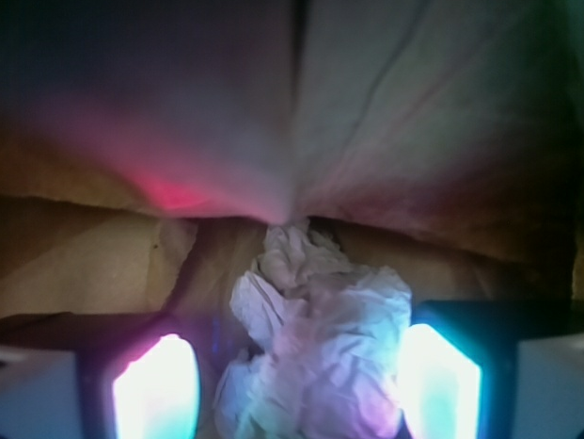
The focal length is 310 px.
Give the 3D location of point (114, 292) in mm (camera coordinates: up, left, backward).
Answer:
(-19, 47, -79)

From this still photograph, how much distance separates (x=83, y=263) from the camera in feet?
0.257

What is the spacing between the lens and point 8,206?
7.5 cm

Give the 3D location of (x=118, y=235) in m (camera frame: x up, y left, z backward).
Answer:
(-0.004, 0.047, -0.081)

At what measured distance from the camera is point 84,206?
8.0cm

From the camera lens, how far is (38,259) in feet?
0.249

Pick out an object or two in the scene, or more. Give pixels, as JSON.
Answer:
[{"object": "white paper", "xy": [314, 341]}]

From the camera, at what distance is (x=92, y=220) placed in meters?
0.080

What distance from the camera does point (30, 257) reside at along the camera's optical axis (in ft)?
0.248

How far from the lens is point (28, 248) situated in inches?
2.98

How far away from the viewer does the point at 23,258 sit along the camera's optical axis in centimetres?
7.5
